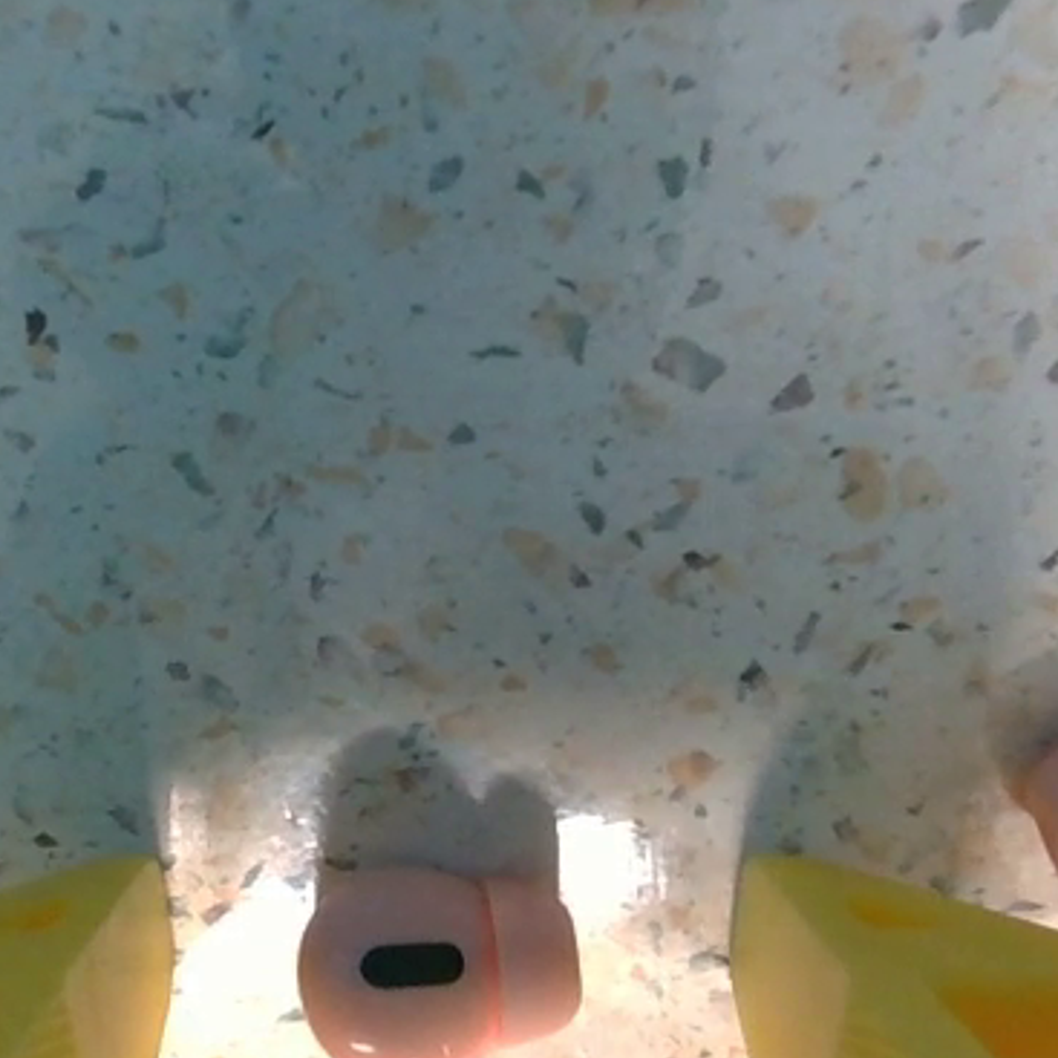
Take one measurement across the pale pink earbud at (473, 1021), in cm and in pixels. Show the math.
True size ≈ 1.9 cm
Edge pixels: (309, 1021), (566, 1021)
Size in the image = 566 - 309 = 257 px
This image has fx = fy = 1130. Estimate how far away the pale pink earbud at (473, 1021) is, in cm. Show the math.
Depth = focal length * true size / size in the image = 1130 * 1.9 / 257 = 8.4 cm
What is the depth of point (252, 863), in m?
0.092
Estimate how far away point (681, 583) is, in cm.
8.3
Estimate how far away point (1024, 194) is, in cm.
7.4
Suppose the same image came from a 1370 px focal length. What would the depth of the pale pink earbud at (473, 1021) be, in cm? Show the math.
Depth = focal length * true size / size in the image = 1370 * 1.9 / 257 = 10.1 cm
